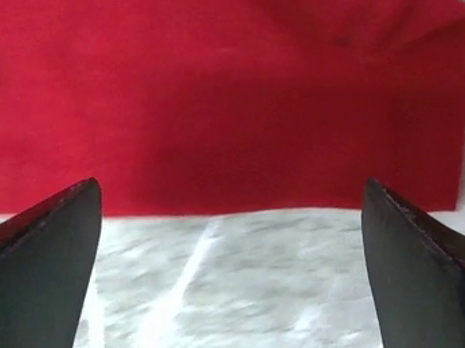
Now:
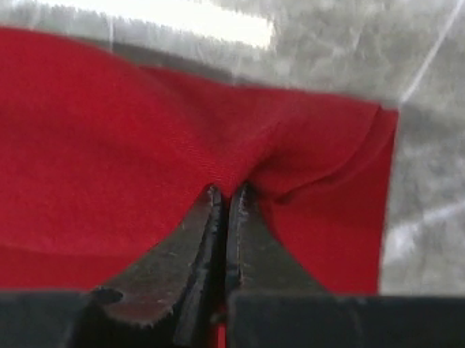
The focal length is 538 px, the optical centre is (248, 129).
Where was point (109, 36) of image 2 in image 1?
out of view
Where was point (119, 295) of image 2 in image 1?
on the gripper
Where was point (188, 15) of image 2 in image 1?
out of view
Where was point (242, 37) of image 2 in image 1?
out of view
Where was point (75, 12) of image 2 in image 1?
out of view
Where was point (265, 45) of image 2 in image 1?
out of view
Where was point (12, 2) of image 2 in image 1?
out of view
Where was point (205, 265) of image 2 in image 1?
on the gripper
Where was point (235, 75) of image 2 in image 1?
out of view
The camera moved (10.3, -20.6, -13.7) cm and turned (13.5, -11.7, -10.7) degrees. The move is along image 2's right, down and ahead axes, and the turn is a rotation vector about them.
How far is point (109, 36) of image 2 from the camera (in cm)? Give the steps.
Same point in image 1: out of view, so can't triangulate
Depth by eye ≈ 26.4 cm
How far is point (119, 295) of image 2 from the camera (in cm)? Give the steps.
Same point in image 1: it moves with the camera, so can't triangulate
Depth by eye ≈ 7.3 cm
